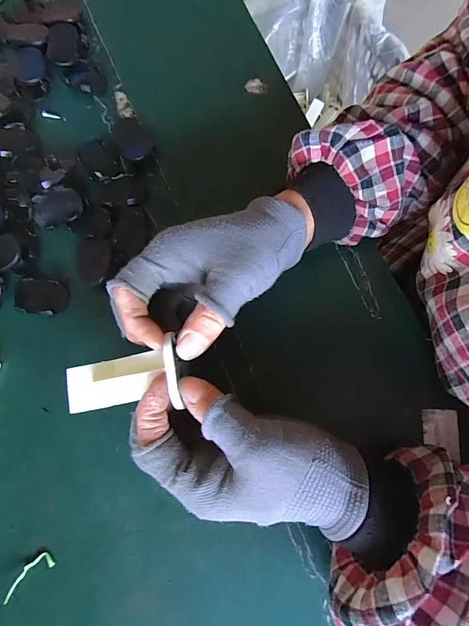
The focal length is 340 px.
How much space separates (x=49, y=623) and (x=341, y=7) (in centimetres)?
111.2

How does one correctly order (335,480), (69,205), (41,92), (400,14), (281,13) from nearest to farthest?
(335,480), (69,205), (41,92), (281,13), (400,14)

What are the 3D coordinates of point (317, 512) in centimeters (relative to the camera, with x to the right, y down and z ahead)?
(4.3, 10.3, 17.9)

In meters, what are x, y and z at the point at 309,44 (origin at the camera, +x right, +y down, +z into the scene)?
(0.177, -0.631, 0.811)

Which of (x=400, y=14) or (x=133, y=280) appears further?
(x=400, y=14)

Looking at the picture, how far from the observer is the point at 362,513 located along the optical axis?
0.593 ft

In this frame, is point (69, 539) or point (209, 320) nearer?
point (209, 320)

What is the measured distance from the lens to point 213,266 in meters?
0.207

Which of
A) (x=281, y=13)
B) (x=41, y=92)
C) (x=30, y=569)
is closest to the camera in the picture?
(x=30, y=569)

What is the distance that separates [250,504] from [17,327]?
22.9cm

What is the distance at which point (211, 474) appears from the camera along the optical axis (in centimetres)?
18.6

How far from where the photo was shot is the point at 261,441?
0.173 metres

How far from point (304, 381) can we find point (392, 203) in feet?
0.560

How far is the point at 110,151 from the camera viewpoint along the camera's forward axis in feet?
1.047

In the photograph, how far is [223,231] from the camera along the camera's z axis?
0.691 feet

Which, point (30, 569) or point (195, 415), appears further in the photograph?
point (30, 569)

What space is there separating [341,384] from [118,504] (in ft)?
0.690

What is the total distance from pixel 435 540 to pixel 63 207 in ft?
1.119

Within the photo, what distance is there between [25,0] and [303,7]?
0.683 meters

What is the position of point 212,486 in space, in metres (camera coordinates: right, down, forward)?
(-0.012, 0.092, 0.183)

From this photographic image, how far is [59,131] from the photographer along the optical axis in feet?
1.072

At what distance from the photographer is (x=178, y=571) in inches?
9.49

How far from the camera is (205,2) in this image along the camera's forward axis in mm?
365
